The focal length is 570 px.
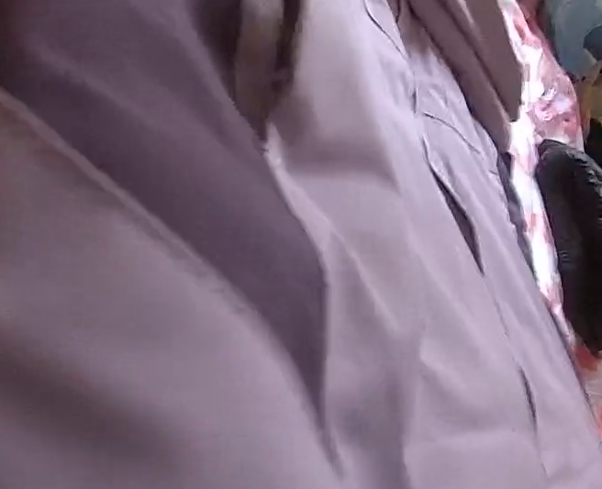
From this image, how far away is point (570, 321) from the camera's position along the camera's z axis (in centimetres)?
95.5

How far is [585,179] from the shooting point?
0.896m

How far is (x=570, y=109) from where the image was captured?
53.34 inches

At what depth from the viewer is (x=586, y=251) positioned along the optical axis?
89.3 centimetres

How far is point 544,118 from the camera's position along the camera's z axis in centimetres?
120.4

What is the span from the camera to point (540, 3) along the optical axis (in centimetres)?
150.7

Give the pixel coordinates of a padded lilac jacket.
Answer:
(170, 402)
